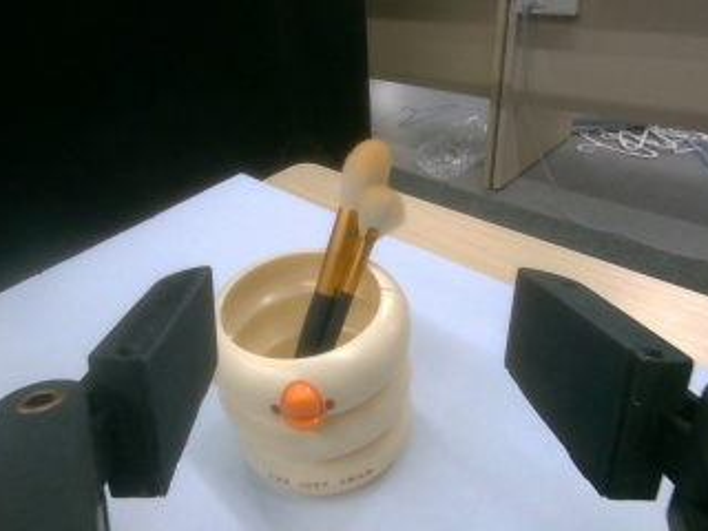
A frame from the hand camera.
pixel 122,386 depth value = 65 mm
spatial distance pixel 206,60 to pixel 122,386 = 1029 mm
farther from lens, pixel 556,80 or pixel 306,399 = pixel 556,80
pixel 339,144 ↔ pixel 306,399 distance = 1266 mm
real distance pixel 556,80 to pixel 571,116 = 681 mm
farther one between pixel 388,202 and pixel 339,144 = pixel 339,144
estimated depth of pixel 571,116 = 2076 mm
